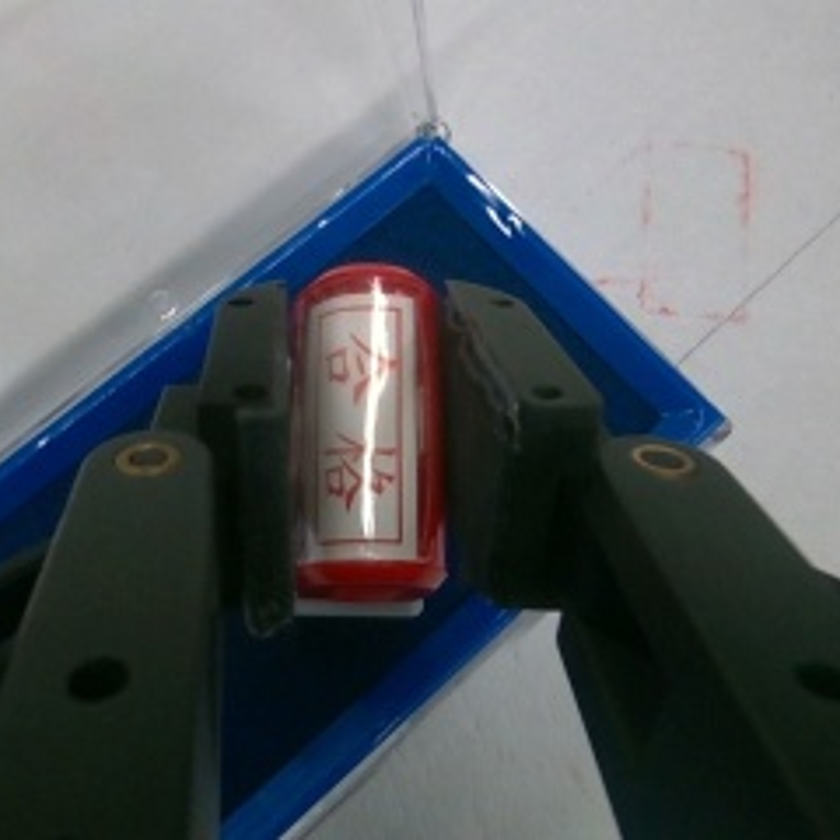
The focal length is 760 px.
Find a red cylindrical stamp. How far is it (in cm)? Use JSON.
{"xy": [369, 481], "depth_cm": 10.1}
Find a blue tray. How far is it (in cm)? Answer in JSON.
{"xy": [330, 684], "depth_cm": 13.3}
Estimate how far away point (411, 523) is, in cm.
10.1
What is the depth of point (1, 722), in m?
0.051
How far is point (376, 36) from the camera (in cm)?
18.2
